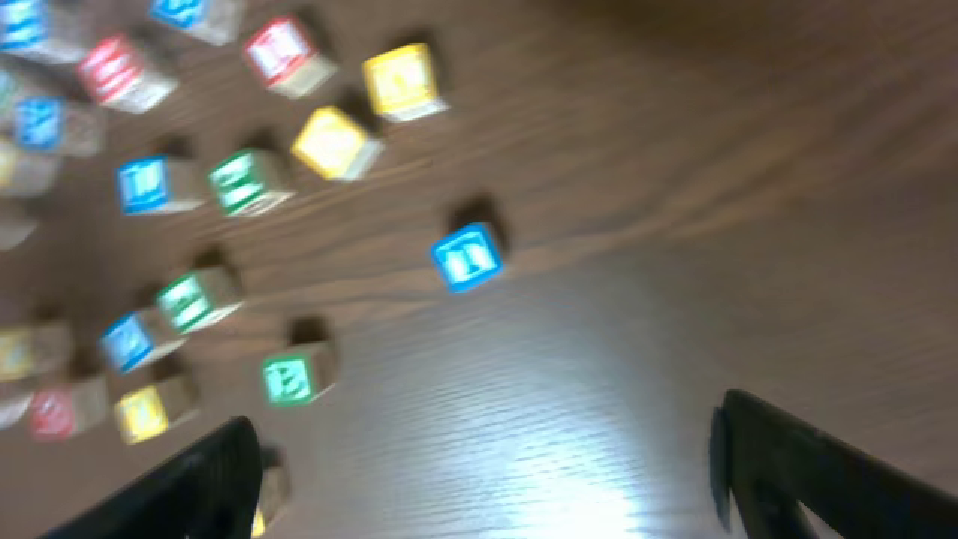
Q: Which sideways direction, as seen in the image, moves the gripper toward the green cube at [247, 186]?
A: Left.
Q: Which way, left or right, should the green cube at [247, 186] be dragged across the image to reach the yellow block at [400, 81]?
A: Right.
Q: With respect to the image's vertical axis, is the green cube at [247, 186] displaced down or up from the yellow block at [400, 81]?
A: Down.
